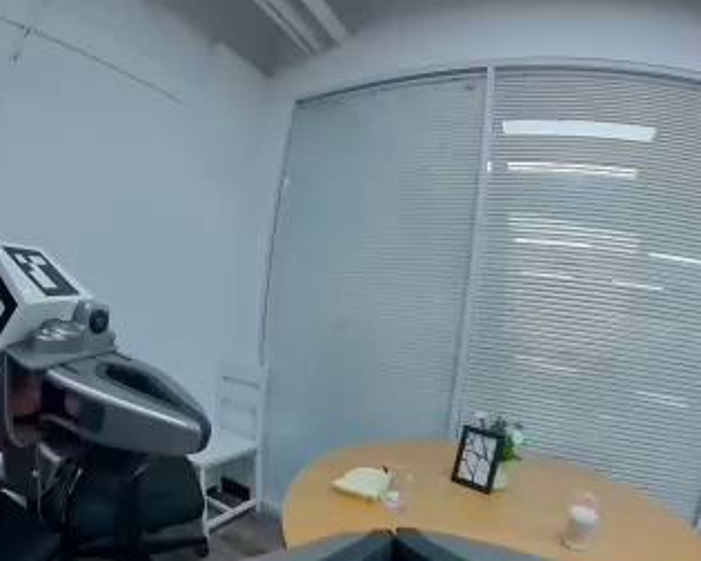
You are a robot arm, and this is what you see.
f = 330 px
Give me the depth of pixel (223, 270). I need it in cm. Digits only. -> 188.1
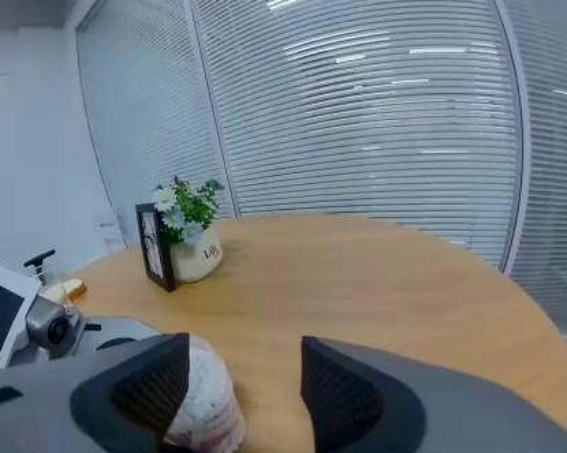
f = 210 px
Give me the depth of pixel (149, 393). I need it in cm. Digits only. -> 5.0
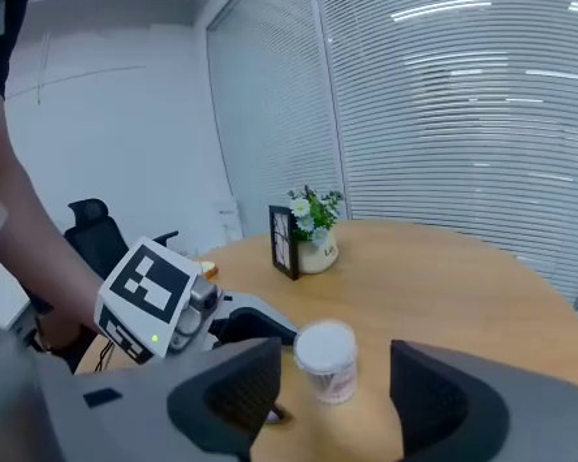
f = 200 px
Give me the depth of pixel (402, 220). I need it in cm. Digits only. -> 73.7
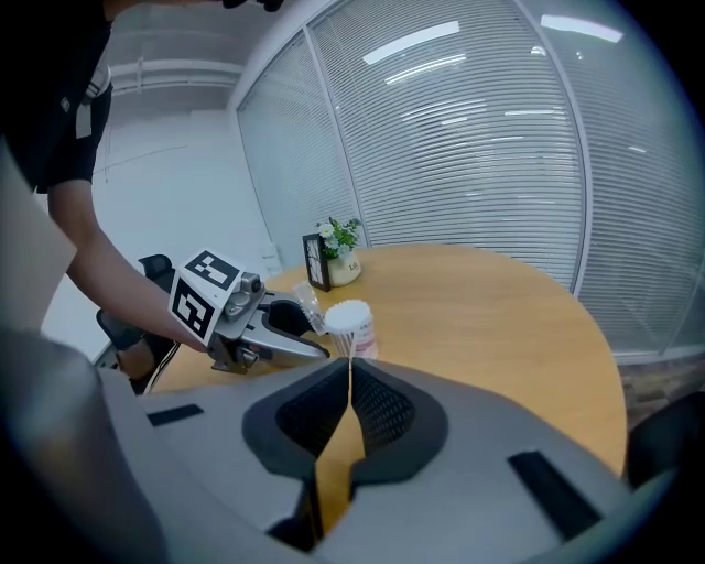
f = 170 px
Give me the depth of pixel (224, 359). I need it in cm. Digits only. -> 16.3
